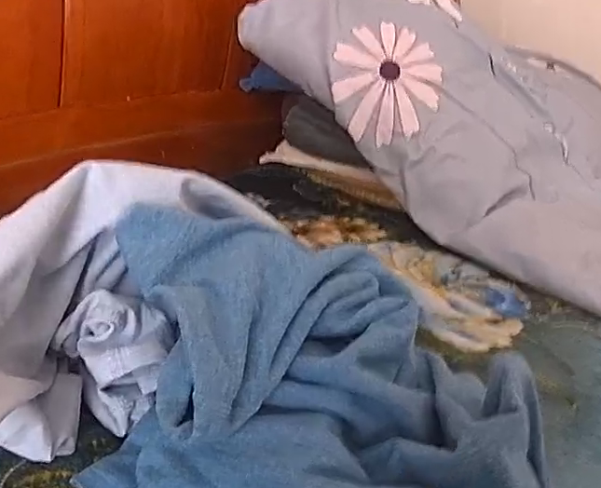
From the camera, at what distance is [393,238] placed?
64.2 cm

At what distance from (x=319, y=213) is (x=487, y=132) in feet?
0.747

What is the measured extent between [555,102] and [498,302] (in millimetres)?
519

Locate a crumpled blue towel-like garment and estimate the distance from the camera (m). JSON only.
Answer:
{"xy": [321, 383], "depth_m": 0.266}

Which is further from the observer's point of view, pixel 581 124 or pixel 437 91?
pixel 581 124

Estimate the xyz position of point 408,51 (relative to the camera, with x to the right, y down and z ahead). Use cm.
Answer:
(13.7, -22.6, 64.5)

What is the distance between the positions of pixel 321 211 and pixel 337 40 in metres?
0.203

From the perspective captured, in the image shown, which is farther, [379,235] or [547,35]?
[547,35]

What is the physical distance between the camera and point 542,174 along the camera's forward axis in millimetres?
691

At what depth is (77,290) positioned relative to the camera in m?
0.283

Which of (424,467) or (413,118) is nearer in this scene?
(424,467)

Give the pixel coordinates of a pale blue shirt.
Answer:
[25, 308]

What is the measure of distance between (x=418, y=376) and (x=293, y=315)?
9.8 cm

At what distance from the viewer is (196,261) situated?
279 millimetres

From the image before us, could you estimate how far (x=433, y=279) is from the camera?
564 millimetres

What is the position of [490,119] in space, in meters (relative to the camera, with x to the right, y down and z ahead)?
(0.237, -0.153, 0.662)

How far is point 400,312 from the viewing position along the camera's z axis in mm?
299

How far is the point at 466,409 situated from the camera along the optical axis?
275 mm

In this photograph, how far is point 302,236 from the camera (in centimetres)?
60.3
